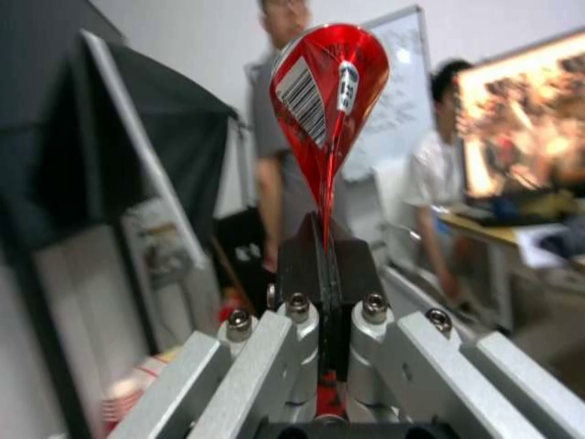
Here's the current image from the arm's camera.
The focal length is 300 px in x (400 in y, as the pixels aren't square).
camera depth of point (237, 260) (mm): 2585
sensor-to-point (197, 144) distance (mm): 1171
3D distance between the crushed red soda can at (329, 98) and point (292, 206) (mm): 974
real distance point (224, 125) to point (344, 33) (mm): 1246
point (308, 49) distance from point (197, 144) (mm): 1131
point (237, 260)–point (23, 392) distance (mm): 1888
